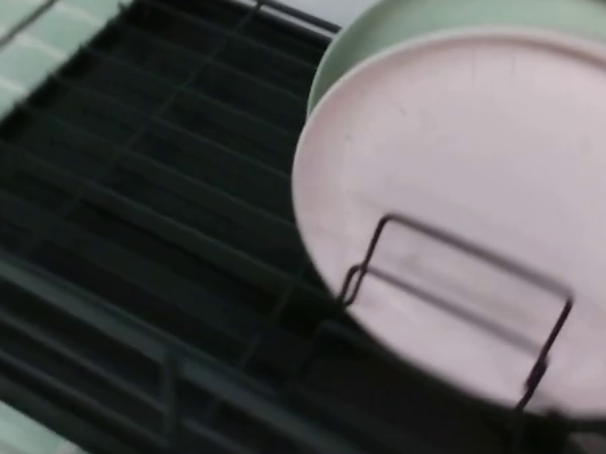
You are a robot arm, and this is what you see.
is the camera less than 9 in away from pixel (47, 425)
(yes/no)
no

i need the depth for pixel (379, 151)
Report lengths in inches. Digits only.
13.0

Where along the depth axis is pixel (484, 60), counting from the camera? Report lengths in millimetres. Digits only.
281

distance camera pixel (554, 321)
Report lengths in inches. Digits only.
13.5

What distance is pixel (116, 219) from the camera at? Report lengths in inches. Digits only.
17.3

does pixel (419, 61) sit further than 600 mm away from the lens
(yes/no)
no

